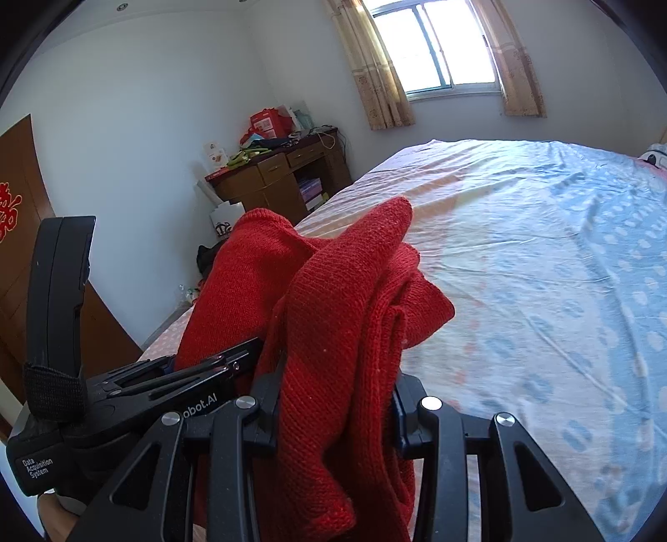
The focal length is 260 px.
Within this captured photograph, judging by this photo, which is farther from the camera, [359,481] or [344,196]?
[344,196]

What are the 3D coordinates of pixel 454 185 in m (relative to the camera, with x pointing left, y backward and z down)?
(-0.281, -0.526, -0.240)

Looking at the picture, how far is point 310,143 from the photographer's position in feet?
6.114

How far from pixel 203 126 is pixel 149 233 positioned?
3.244ft

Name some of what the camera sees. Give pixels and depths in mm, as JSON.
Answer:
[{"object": "red knit garment", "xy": [333, 333], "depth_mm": 89}]

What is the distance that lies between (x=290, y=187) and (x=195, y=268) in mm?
954

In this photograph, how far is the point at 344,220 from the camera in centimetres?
49.1

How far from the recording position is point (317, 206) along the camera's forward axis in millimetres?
2110

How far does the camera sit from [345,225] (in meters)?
0.460

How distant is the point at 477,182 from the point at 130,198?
1942 millimetres

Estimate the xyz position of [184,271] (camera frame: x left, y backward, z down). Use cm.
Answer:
(114.2, -170.3, -12.0)

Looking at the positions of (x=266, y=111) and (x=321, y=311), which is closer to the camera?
(x=321, y=311)

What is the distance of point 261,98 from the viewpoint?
1983 millimetres

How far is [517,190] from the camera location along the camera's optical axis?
0.432m

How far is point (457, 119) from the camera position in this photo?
159.5cm

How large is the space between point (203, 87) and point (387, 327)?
2503mm

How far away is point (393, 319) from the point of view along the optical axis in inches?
4.08

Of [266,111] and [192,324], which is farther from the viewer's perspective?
[266,111]
